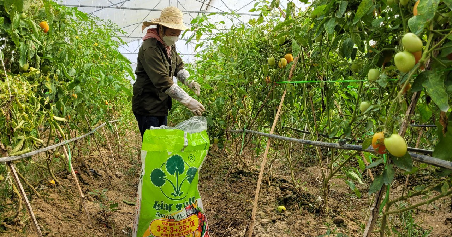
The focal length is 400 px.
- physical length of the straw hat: 0.36 meters.
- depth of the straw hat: 3.54 meters.
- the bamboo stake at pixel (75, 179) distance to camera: 2.74 meters.
